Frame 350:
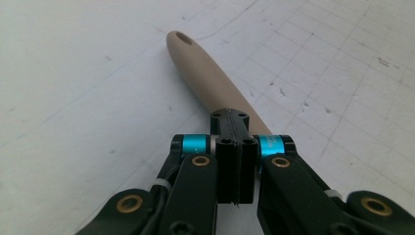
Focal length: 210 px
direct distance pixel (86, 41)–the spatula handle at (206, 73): 4 inches
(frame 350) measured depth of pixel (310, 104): 5 inches
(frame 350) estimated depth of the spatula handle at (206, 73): 4 inches
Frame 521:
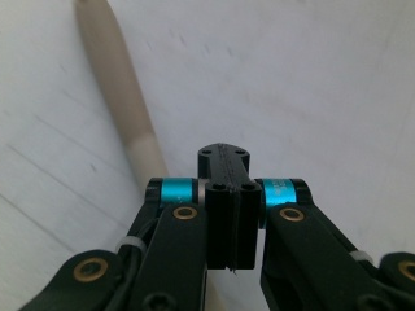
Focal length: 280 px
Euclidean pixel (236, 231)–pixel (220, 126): 3 inches
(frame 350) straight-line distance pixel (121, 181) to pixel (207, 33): 5 inches
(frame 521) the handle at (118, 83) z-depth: 6 inches
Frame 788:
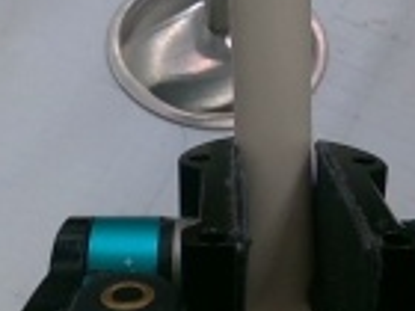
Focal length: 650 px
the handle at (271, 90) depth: 4 inches
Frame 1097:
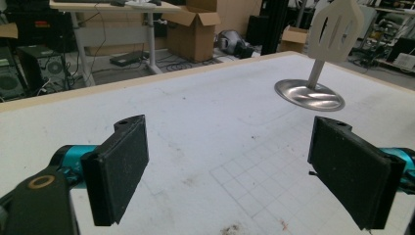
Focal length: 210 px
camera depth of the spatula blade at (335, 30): 15 inches
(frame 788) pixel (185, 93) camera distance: 16 inches
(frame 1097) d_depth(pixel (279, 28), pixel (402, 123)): 42 inches
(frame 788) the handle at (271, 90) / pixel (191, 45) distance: 13 inches
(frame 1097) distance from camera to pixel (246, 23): 130 inches
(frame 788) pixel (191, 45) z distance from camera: 17 inches
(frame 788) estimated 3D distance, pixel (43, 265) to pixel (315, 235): 11 inches
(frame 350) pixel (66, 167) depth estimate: 4 inches
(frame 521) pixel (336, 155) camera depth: 6 inches
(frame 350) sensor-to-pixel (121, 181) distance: 4 inches
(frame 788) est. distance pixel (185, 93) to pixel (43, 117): 4 inches
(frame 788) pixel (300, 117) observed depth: 4 inches
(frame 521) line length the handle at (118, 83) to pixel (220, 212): 4 inches
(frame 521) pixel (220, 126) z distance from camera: 6 inches
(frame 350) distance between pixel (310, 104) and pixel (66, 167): 6 inches
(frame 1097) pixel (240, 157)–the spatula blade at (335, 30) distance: 12 inches
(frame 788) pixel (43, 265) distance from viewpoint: 14 inches
